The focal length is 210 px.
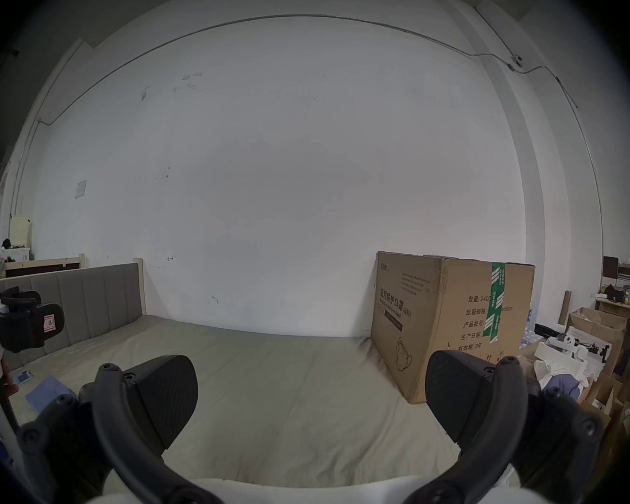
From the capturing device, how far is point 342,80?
1.088 meters

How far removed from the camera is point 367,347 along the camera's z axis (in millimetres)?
968

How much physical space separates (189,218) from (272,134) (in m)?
0.713

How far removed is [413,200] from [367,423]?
112.1 centimetres

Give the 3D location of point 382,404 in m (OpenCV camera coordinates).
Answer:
(0.227, 0.495, 0.530)

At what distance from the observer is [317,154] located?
1.097 meters

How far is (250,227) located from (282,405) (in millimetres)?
883

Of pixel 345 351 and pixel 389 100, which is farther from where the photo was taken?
pixel 389 100

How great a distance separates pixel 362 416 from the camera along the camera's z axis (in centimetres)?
47.9

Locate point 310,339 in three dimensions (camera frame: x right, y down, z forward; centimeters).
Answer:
(-2.4, 47.5, 104.8)

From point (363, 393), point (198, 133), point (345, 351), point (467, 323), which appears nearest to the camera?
point (467, 323)

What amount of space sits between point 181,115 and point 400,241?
1709 mm

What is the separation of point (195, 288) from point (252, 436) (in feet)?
3.124

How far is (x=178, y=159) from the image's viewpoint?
42.09 inches

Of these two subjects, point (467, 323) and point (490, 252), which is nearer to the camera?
point (467, 323)

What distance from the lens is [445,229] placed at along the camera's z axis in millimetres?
1112

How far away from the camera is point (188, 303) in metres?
1.093

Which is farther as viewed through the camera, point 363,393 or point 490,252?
point 490,252

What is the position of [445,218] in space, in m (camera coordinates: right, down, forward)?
(0.810, -0.215, 1.110)

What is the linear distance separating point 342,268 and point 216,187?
87.1cm

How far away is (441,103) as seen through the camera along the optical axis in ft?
3.567

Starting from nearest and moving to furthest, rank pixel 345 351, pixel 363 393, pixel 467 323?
pixel 467 323, pixel 363 393, pixel 345 351

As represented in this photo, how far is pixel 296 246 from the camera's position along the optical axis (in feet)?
3.635
